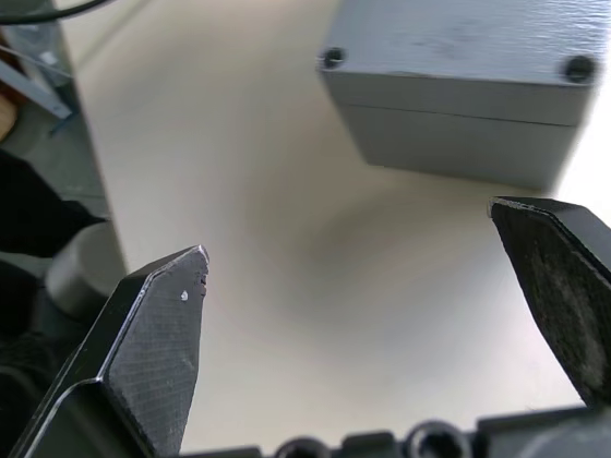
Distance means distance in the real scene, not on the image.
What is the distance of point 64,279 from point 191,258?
0.277m

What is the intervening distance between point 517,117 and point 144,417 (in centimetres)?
10.7

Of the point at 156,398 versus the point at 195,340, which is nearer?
the point at 156,398

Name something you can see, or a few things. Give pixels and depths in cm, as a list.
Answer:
- lid [477, 23]: 10.7 cm

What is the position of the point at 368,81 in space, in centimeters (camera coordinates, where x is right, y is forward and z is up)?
(1.7, 11.5, 4.0)

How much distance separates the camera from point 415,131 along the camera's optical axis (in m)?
0.130

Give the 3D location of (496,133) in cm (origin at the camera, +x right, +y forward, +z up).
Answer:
(5.4, 11.7, 2.7)

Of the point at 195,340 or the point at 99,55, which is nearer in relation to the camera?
the point at 195,340

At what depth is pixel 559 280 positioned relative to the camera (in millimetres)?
75

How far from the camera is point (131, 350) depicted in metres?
0.068

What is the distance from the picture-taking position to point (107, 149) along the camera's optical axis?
212mm

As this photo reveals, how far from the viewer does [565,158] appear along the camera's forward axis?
118 millimetres

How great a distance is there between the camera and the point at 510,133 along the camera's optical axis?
115 mm

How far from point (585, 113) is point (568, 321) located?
55 mm

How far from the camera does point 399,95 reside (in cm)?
11.6

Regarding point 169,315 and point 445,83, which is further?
point 445,83

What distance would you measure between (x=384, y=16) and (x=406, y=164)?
5.1cm

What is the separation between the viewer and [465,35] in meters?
0.107
